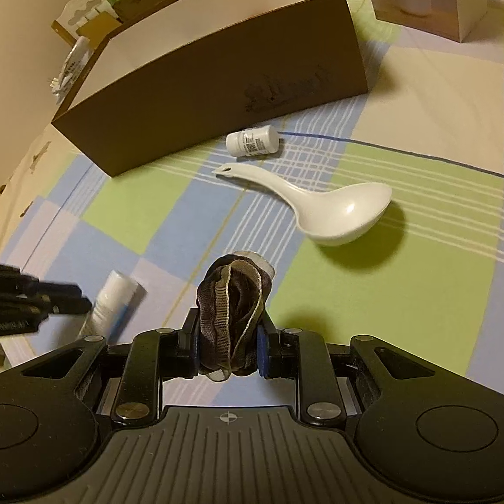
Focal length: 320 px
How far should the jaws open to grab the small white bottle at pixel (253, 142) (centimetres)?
2.7 centimetres
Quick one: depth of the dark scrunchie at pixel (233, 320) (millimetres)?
117 millimetres
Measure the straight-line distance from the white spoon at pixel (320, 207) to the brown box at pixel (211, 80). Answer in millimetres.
165 millimetres
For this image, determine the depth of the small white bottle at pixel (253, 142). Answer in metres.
0.293 metres
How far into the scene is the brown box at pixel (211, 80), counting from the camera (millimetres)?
287 millimetres
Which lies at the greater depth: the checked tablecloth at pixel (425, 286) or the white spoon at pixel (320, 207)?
the white spoon
